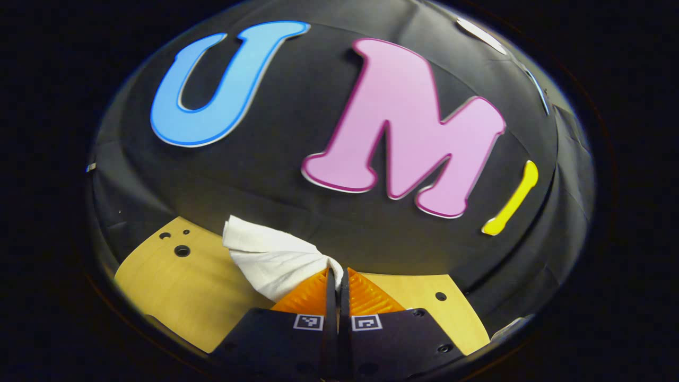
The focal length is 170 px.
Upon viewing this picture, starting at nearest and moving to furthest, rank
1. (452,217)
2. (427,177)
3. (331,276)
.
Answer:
(331,276), (427,177), (452,217)

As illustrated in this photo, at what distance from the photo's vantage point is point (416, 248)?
0.379 metres

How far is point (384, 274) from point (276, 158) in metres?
0.499

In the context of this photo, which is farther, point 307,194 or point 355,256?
point 355,256

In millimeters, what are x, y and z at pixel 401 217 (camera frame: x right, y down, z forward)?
(122, 50, 316)

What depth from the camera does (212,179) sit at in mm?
264

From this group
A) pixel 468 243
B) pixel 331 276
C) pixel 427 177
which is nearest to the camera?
pixel 331 276

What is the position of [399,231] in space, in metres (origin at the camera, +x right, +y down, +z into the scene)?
(0.129, 0.089, 0.340)

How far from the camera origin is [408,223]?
1.069 feet

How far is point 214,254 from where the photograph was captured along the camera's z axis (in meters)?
0.365

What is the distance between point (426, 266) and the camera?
0.459 meters

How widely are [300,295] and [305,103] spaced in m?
0.248

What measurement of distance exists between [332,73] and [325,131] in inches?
4.04

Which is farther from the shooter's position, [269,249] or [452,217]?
[452,217]

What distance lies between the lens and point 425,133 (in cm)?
22.4

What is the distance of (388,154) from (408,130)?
2.07 inches

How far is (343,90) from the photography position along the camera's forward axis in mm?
195

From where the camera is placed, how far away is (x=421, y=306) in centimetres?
38.4

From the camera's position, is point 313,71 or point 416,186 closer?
point 313,71

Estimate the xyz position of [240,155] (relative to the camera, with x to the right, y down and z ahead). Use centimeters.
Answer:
(-16.4, -7.5, 24.0)

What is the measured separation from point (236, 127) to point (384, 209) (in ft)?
0.992

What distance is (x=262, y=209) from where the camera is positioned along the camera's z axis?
12.19 inches

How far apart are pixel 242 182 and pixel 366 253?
33.4cm
